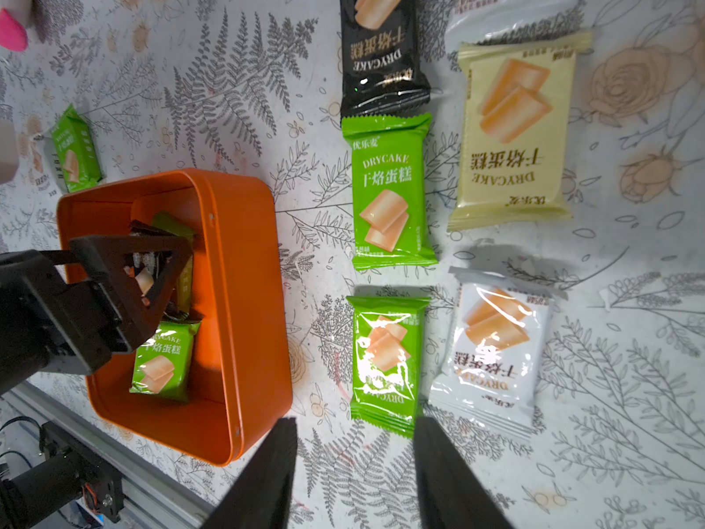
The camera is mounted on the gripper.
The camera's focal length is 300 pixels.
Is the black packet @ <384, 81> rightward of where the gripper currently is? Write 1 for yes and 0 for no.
1
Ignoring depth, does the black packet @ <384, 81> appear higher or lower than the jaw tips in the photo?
In the photo, the black packet @ <384, 81> appears higher than the jaw tips.
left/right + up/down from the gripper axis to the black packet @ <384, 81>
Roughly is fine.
Right: 1 centimetre; up: 10 centimetres.
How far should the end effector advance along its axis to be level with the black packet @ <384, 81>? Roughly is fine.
12 centimetres.
